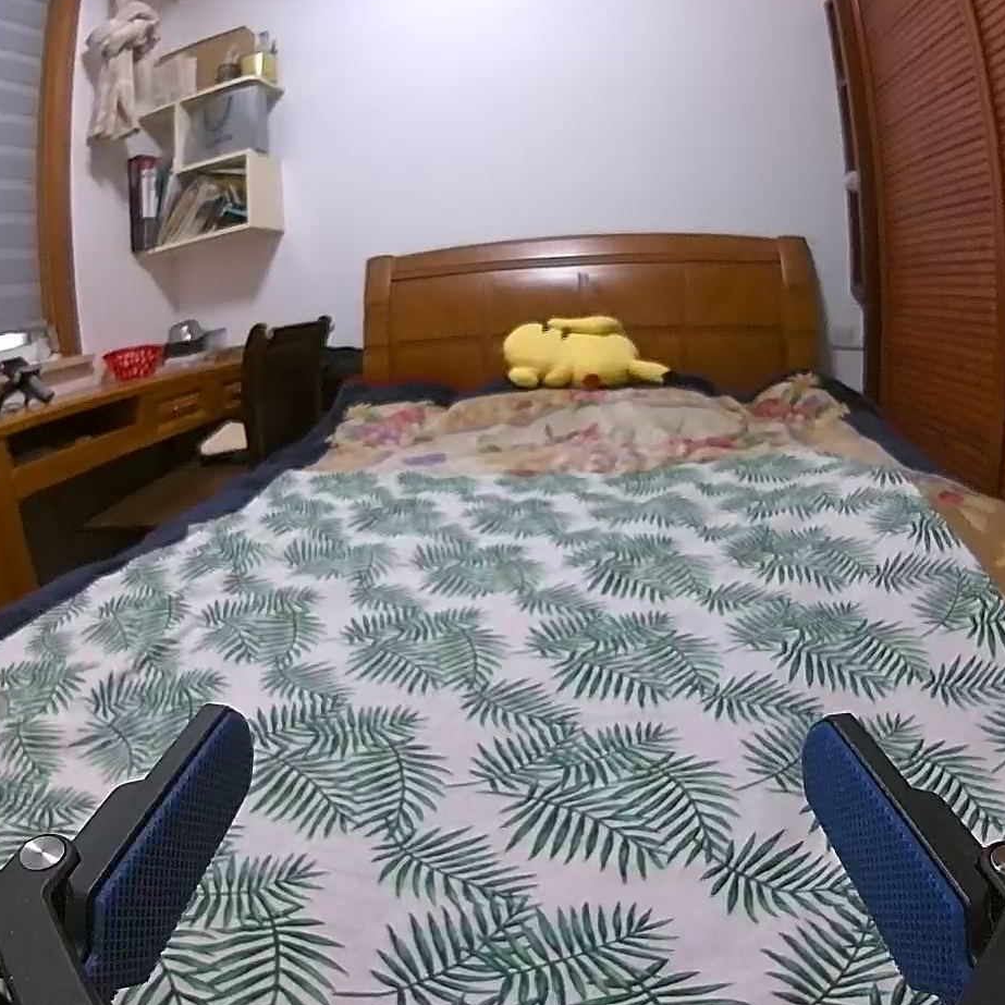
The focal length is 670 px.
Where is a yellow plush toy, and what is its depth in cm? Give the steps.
Pixel: (590, 351)
Opposite edges: (506, 356), (636, 349)
Size in pixels = √((636 - 506)² + (356 - 349)²) = 130 px
Real size ≈ 37.8 cm
Depth = focal length × real size / size in pixels = 670 × 37.8 / 130 = 194.8 cm
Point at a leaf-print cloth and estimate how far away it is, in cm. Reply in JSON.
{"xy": [524, 931], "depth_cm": 31.9}
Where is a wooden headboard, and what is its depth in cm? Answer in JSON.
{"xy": [718, 307], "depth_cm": 194.7}
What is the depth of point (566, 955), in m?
0.30
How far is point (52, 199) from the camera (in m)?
1.56
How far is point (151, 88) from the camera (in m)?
1.88
